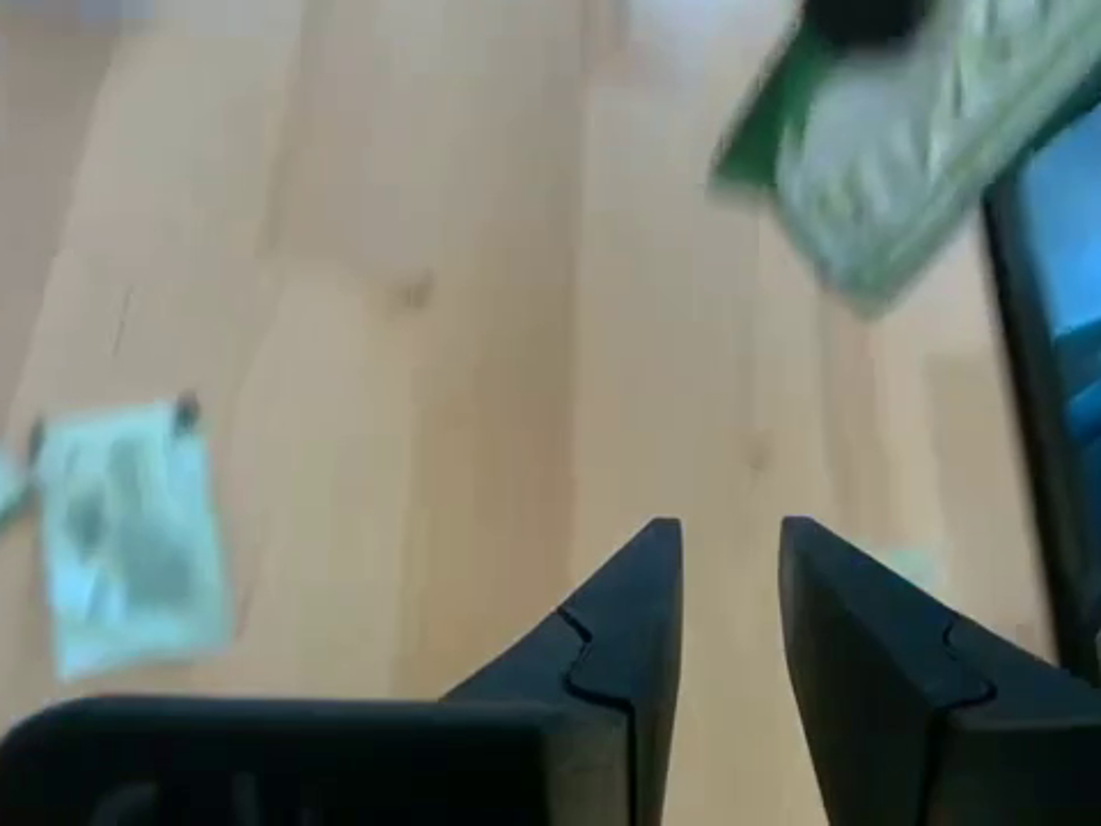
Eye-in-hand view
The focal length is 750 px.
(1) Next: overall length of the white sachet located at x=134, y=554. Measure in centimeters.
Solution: 6.1 cm
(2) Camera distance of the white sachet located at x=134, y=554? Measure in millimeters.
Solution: 176 mm
